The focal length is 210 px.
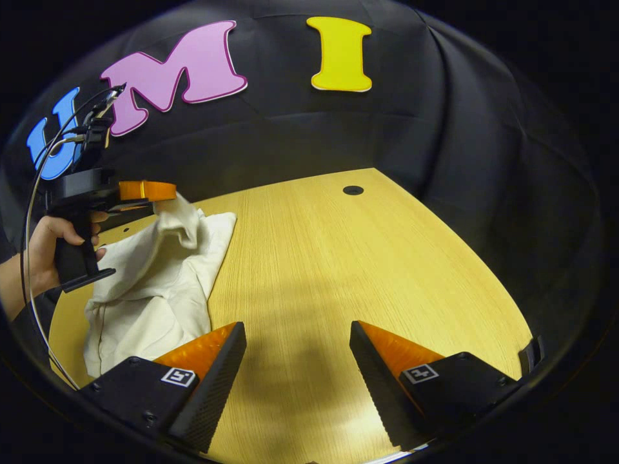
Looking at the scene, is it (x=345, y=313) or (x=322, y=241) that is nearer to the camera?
(x=345, y=313)

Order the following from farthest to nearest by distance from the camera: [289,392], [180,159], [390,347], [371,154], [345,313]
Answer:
1. [371,154]
2. [180,159]
3. [345,313]
4. [289,392]
5. [390,347]

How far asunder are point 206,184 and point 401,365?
2.061ft

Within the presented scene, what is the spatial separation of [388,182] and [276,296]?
1.524 feet

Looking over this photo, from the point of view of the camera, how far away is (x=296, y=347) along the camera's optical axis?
0.713ft

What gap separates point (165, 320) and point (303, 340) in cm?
21.8

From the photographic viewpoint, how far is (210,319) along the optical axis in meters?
0.26

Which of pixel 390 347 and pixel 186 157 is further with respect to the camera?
pixel 186 157

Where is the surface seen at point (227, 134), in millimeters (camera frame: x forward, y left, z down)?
(435, 199, -280)

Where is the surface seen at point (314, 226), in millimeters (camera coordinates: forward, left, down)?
(417, -10, -13)

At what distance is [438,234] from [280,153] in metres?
0.45

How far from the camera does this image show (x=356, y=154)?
23.08 inches

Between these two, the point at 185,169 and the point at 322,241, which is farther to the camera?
the point at 185,169

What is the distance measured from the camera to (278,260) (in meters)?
0.35

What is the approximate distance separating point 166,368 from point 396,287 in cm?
28.9

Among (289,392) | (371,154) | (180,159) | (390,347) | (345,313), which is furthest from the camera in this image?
(371,154)

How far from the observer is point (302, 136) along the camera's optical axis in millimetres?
501

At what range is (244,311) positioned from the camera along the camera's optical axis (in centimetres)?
26.9

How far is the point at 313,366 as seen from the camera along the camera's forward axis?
0.19 m

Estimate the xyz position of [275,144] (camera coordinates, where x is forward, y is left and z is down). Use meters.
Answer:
(0.501, 0.087, -0.265)

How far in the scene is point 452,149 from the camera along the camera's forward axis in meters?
0.48

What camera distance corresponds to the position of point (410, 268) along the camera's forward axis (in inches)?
11.66

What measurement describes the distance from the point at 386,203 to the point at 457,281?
0.27 meters
